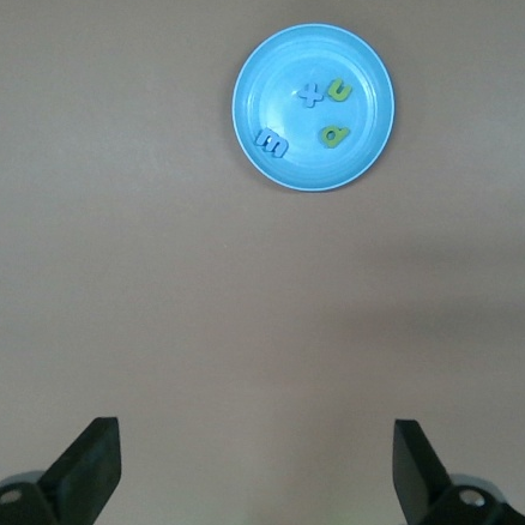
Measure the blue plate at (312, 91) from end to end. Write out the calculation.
True size: about 19.8 cm
Endpoints: (313, 24), (313, 189)
Apparent size = 189 - 24 = 165 px
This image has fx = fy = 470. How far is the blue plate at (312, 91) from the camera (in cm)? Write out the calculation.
Distance = focal length * true size / apparent size = 470 * 19.8 / 165 = 56.4 cm
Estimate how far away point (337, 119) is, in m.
0.591
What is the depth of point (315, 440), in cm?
67.0
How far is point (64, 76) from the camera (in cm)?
59.5
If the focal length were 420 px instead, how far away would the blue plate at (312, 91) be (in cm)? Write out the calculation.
Distance = focal length * true size / apparent size = 420 * 19.8 / 165 = 50.4 cm
